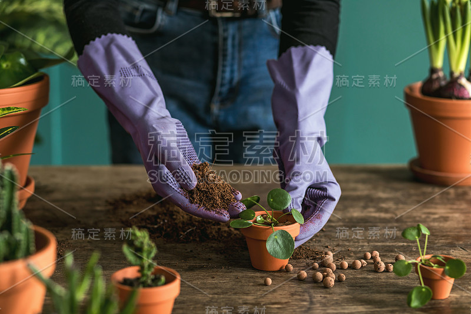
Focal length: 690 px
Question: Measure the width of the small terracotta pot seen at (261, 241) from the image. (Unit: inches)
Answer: Roughly 3.1 inches

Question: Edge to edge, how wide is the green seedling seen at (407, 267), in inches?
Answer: Roughly 3.2 inches

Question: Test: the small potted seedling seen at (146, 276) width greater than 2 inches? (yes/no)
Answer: Yes

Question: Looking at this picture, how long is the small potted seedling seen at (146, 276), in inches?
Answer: Roughly 3.7 inches

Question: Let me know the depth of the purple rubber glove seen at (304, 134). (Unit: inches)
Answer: Roughly 38.9 inches

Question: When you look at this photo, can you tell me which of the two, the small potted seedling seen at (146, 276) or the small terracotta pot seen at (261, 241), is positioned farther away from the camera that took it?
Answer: The small terracotta pot

